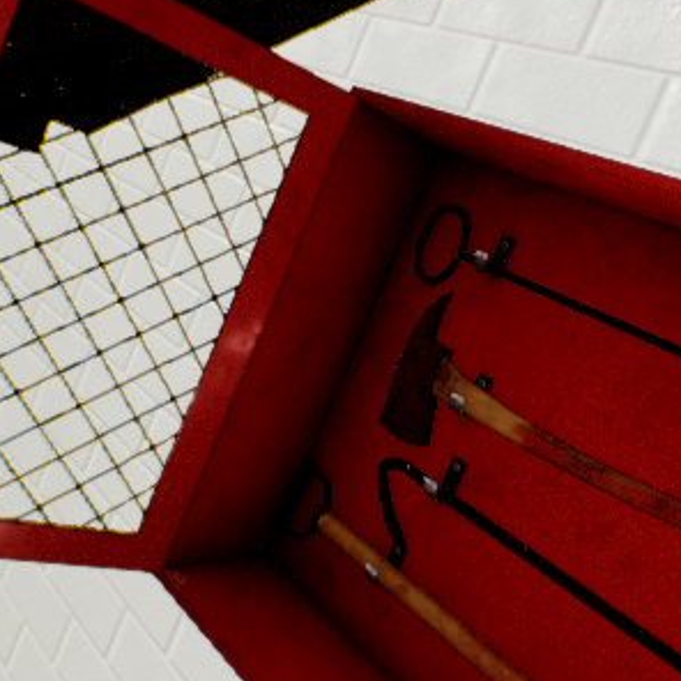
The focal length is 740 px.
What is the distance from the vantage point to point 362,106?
1375mm

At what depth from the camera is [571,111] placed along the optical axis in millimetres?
1387

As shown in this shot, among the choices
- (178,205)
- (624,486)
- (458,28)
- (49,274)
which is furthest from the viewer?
(49,274)

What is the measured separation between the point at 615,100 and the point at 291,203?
64 centimetres

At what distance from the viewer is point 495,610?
53.3 inches

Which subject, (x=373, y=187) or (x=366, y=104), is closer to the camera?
(x=366, y=104)

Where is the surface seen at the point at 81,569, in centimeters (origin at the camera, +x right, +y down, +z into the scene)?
(-73, 65, 224)

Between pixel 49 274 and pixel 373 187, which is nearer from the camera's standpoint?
pixel 373 187

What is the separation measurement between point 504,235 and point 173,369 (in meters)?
1.06

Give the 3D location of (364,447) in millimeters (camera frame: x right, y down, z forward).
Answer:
(59, 227, 1605)

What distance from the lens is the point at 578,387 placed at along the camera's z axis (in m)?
1.30

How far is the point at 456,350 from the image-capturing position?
4.86 ft

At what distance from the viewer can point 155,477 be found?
2.08m

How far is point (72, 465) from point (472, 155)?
1.60 meters

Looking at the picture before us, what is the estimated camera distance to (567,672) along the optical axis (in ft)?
4.11

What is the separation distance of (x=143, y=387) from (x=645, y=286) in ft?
4.76

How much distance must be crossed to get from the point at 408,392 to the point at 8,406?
5.72ft

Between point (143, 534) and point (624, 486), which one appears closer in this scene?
point (624, 486)

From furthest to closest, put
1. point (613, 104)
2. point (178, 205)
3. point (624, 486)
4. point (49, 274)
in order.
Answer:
point (49, 274) → point (178, 205) → point (613, 104) → point (624, 486)

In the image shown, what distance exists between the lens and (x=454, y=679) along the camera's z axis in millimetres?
1393

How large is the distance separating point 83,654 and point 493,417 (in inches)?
58.1

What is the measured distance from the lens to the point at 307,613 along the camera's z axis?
158 centimetres

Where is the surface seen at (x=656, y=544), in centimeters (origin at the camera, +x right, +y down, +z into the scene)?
(52, 33, 118)
